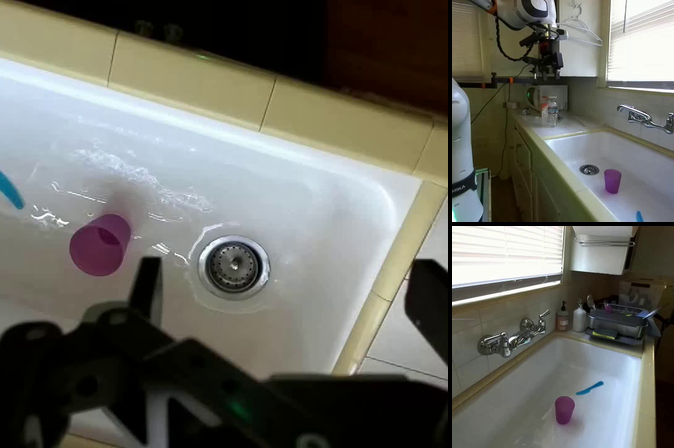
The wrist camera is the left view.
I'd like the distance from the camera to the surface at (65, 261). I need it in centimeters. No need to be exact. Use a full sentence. The surface at (65, 261) lies at roughly 72 centimeters from the camera.
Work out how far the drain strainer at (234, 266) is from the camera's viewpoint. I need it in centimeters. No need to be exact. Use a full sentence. Relative to the camera, the drain strainer at (234, 266) sits at a depth of 73 centimeters.
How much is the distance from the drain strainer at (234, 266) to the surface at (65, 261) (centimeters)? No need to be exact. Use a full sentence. The straight-line distance between the drain strainer at (234, 266) and the surface at (65, 261) is 27 centimeters.
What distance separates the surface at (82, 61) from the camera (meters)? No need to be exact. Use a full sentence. In camera coordinates, the surface at (82, 61) has a depth of 0.43 meters.
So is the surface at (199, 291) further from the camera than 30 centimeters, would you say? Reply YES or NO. YES
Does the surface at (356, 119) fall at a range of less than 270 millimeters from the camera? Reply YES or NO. NO
